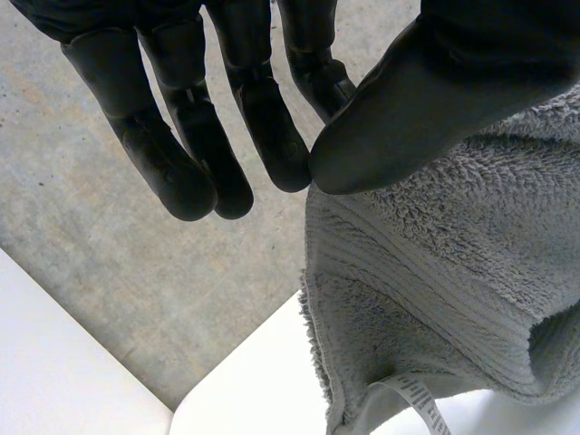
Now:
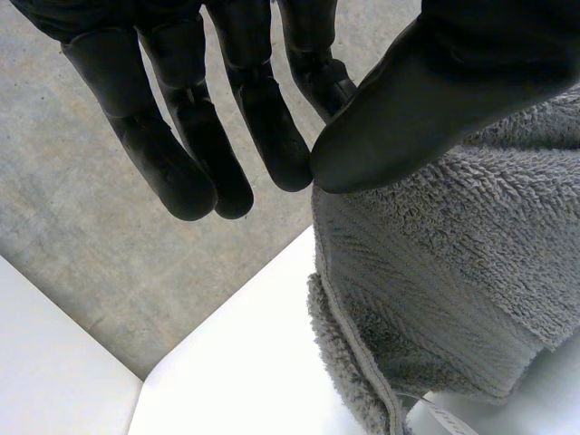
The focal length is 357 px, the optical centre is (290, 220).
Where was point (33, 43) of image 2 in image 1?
[76, 89]
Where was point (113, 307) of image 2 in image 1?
[145, 337]
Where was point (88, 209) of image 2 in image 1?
[123, 242]
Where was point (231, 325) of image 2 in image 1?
[261, 357]
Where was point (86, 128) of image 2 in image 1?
[122, 165]
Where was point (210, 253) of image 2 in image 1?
[239, 283]
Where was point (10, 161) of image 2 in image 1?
[53, 199]
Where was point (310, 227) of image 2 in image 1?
hidden
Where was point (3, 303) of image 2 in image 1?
[44, 335]
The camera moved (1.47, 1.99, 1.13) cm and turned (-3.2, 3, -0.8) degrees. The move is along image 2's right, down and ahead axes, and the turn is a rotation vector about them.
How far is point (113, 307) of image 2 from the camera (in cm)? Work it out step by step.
In image 1: (145, 337)
Lens distortion: small
With the camera's turn undone = (145, 337) rotated by (3.2, -3, 0.8) degrees = (124, 316)
Shift in x = 124 - 113 = 11 px
Pixels from centre = 124 - 290 = -166 px
Depth = (focal length · move right - pixels from centre · move ahead) / shift = (357 · 1.47 - (-166) · 1.13) / 11 = (524.79 - (-187.58)) / 11 = 712.37 / 11 = 64.8 cm
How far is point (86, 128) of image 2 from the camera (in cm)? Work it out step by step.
In image 1: (122, 165)
Lens distortion: small
With the camera's turn undone = (122, 165) rotated by (3.2, -3, 0.8) degrees = (98, 140)
Shift in x = 98 - 86 = 12 px
Pixels from centre = 98 - 290 = -192 px
Depth = (focal length · move right - pixels from centre · move ahead) / shift = (357 · 1.47 - (-192) · 1.13) / 12 = (524.79 - (-216.96)) / 12 = 741.75 / 12 = 61.8 cm
